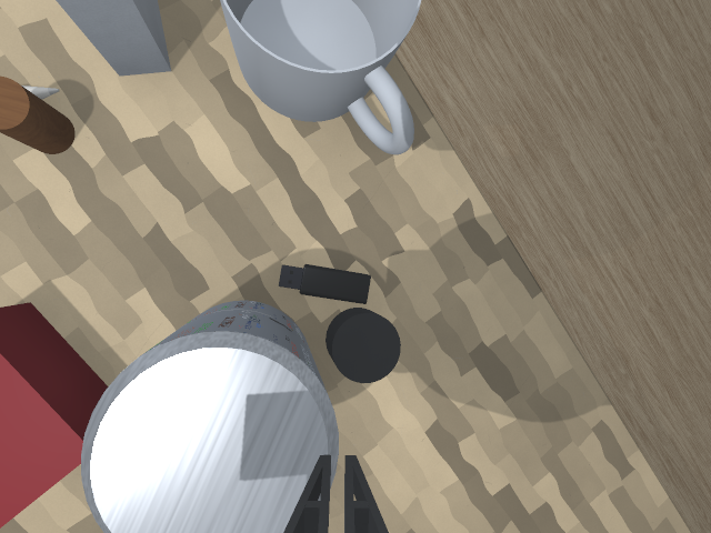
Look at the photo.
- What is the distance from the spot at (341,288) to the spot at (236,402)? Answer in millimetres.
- Approx. 116 mm.
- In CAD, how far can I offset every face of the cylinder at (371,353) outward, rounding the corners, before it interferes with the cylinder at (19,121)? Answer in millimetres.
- Approx. 162 mm.
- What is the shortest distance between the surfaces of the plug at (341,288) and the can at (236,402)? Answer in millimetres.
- Approx. 11 mm.
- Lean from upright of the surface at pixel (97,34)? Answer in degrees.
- Approx. 0 degrees.
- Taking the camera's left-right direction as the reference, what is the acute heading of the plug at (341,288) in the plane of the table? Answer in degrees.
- Approx. 10 degrees.
